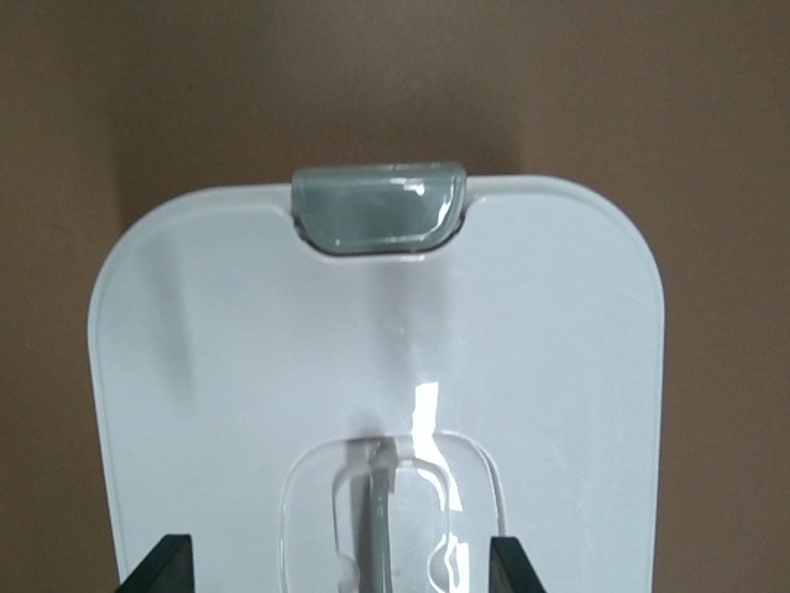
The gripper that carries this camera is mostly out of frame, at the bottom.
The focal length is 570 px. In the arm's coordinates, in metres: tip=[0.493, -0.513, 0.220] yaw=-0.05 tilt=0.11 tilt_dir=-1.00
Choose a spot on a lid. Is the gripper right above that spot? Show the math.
Lid: pixel (340, 418)
Spot straight below the gripper: (339, 475)
Error right in the image ≈ 0.001 m
Error up in the image ≈ 0.025 m
Image right, in the arm's axes = (cos(yaw), sin(yaw)) = (cos(-0.05), sin(-0.05)) = (0.999, -0.050)
Image up, in the arm's axes = (-sin(yaw), cos(yaw)) = (0.050, 0.999)
Move = error right × image right + error up × image up = 0.001 × (0.999, -0.050) + 0.025 × (0.050, 0.999) = (0.002, 0.025) m
New position = tip + move = (0.493, -0.513) + (0.002, 0.025) = (0.495, -0.488) m
Length of the move = √(0.002² + 0.025²) = 0.025 m
Lined up (within 0.02 m)? 0.025 ≥ 0.02, so no
